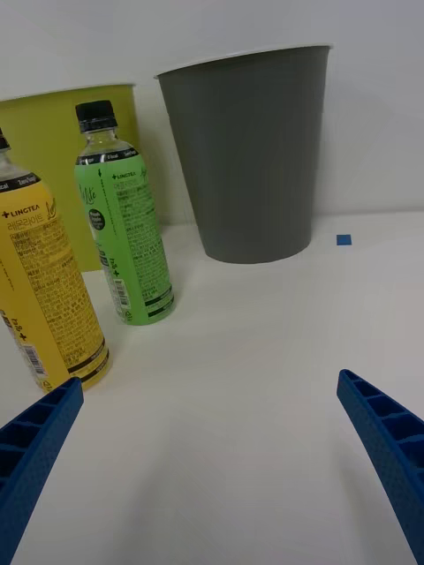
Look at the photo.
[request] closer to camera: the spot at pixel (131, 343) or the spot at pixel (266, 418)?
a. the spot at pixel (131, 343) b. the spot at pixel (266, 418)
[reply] b
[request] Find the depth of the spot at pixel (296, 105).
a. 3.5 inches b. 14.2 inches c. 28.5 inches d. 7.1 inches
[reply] b
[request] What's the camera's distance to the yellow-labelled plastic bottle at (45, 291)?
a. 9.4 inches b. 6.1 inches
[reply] a
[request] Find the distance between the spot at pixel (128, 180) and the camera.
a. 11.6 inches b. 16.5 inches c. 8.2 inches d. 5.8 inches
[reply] a
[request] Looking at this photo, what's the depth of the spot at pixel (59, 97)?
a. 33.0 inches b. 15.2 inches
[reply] b
